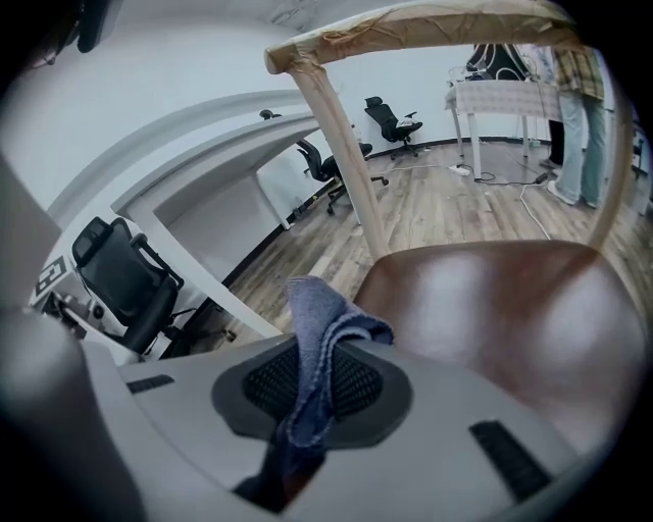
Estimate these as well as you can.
Operator: Out of the point at (411,295) and the point at (292,197), which is closer in?
Robot: point at (411,295)
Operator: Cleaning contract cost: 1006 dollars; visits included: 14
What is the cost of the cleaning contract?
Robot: 1006 dollars
Operator: How far back from the lens is the cloth at (320,347) (mm)?
Robot: 84
Operator: How far from the camera would you say the point at (395,261) is (mm)?
Robot: 183
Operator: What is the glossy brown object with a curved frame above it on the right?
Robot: It is a chair with a brown seat.
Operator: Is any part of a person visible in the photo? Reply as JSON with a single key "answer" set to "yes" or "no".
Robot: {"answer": "yes"}
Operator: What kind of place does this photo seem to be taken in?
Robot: It looks like an indoor office or workspace with white walls.
